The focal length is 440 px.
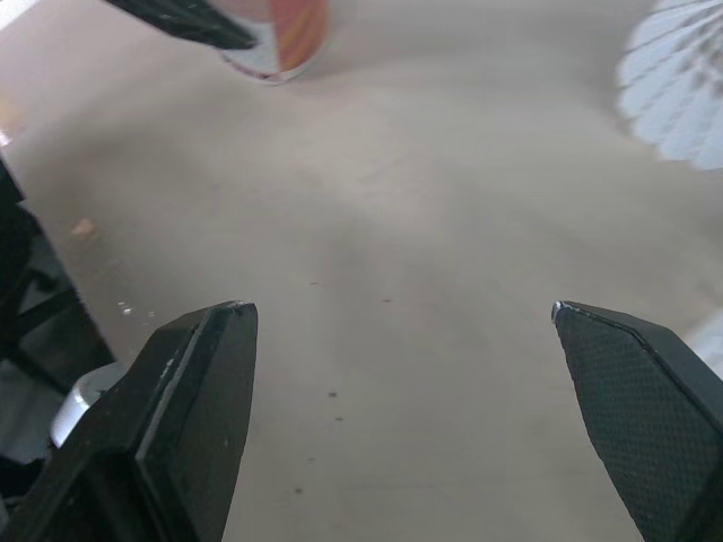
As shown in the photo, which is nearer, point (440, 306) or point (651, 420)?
point (651, 420)

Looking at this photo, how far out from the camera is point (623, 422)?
76 millimetres

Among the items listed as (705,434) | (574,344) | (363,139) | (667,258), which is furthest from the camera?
(363,139)

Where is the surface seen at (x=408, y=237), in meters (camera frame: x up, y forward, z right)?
(0.013, 0.166, 0.017)

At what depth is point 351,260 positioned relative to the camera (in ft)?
0.55

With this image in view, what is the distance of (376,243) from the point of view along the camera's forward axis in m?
0.17

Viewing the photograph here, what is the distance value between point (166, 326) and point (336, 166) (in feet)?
0.43

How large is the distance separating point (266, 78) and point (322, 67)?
3.1 cm

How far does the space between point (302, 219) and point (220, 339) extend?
0.12 meters

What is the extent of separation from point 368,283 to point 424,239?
2.6cm

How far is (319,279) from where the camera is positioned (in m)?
0.17

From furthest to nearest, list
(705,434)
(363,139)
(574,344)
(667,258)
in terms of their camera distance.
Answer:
1. (363,139)
2. (667,258)
3. (574,344)
4. (705,434)

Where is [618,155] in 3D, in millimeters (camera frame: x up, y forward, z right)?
(42, 158, 91)

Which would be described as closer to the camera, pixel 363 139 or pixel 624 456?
pixel 624 456

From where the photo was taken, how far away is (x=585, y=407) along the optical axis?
0.09 metres

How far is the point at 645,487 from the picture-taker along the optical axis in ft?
0.23

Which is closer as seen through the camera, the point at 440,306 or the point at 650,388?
the point at 650,388

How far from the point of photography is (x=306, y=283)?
0.549 feet

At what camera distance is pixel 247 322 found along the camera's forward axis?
0.09 meters

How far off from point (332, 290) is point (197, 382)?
0.10 metres

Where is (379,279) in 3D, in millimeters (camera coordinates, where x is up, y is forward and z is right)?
(-3, 160, 5)

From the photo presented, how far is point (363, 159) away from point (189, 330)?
13.7 cm

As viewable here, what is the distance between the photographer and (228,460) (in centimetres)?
7.3
